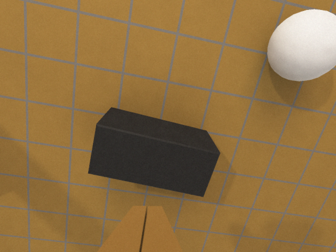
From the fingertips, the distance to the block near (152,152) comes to 99 mm.
